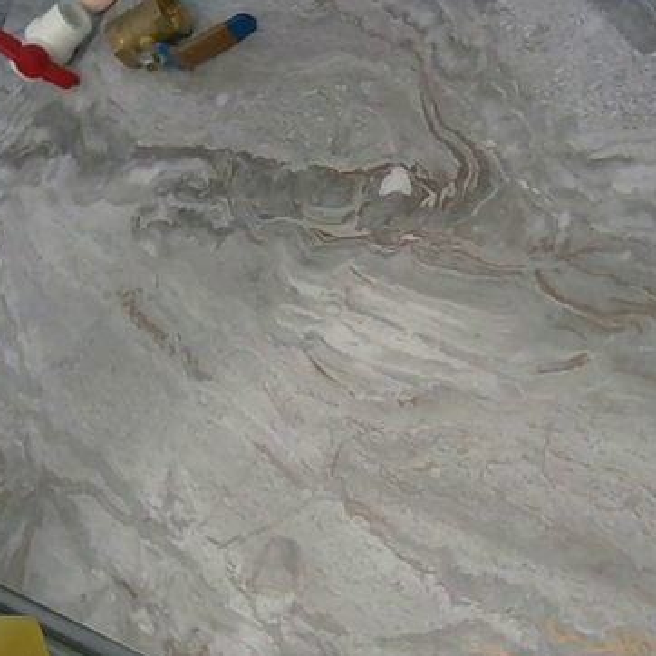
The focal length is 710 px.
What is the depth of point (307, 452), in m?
0.384
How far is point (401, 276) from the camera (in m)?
0.380
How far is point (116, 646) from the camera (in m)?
0.425
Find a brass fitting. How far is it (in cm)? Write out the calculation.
Pixel: (156, 20)
Opposite edges: (115, 55), (182, 3)
Size in pixels = √((182 − 115)² + (55 − 3)²) = 85 px
True size ≈ 6.4 cm
Distance = focal length × true size ÷ size in pixels = 710 × 6.4 ÷ 85 = 53.5 cm
